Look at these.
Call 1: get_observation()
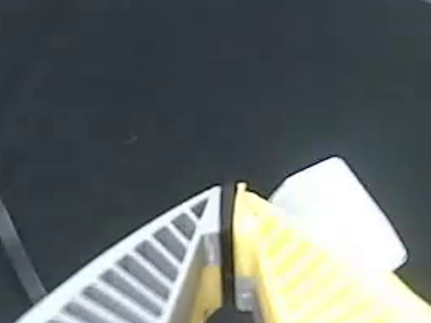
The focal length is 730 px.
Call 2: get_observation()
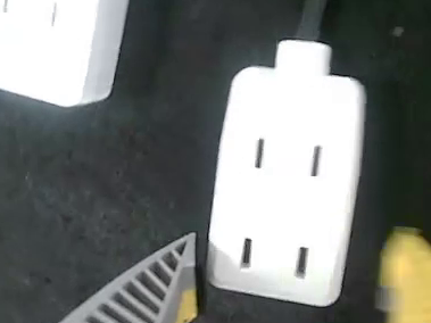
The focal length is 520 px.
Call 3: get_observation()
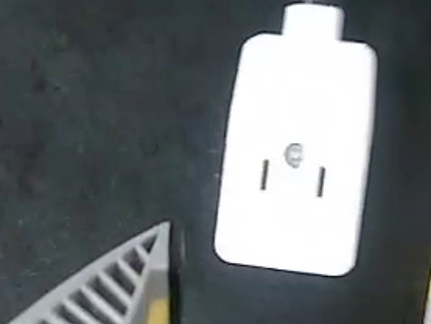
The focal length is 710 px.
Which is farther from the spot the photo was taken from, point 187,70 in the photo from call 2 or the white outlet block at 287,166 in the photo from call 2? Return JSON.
{"value": "point 187,70 in the photo from call 2"}
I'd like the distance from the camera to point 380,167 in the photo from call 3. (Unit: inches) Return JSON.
{"value_in": 6.5}
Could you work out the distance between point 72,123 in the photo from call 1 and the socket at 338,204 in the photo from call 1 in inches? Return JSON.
{"value_in": 4.3}
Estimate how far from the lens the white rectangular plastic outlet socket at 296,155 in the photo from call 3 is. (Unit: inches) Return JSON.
{"value_in": 5.9}
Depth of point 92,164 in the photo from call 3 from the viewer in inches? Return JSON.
{"value_in": 6.8}
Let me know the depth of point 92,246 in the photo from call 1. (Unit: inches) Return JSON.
{"value_in": 10.4}
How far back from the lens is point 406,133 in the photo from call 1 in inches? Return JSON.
{"value_in": 14.3}
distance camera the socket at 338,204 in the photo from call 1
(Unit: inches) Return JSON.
{"value_in": 11.0}
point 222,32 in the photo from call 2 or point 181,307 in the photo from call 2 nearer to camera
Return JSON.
{"value": "point 181,307 in the photo from call 2"}
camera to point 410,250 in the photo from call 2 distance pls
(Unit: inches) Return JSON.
{"value_in": 4.6}
